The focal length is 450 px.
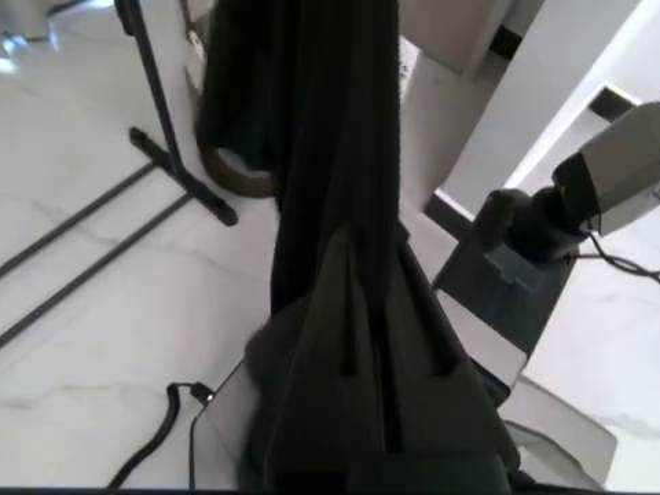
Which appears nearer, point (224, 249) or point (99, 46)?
point (224, 249)

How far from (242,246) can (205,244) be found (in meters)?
0.091

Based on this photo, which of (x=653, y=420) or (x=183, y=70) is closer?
(x=653, y=420)

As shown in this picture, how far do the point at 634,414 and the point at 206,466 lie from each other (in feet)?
3.266

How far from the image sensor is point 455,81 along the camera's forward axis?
151.0 centimetres

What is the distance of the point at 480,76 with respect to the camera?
60.64 inches

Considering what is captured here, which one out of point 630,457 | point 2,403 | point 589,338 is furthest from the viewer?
point 589,338

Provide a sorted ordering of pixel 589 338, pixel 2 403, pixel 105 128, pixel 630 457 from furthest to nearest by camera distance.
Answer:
pixel 105 128 → pixel 589 338 → pixel 630 457 → pixel 2 403

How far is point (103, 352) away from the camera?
0.949 meters

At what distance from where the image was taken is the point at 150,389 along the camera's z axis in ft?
3.033

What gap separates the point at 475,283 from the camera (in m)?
0.588

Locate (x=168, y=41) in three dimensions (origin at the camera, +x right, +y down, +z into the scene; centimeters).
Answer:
(-52.6, -67.0, 144.8)

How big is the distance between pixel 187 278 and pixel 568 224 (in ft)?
2.688

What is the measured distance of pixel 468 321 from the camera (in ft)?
1.834

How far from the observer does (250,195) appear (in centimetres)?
116.8

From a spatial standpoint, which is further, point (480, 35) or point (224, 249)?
point (480, 35)

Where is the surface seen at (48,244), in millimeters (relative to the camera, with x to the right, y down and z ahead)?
(-665, -8, 1045)

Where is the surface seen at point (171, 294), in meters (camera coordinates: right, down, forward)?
(-0.367, 0.111, 1.031)

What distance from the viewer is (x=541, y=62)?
2.538 feet

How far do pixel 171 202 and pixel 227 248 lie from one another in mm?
198

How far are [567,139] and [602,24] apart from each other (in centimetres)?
85.4

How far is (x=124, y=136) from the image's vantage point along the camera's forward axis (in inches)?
48.61

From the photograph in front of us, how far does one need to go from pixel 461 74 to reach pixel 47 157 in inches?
51.04
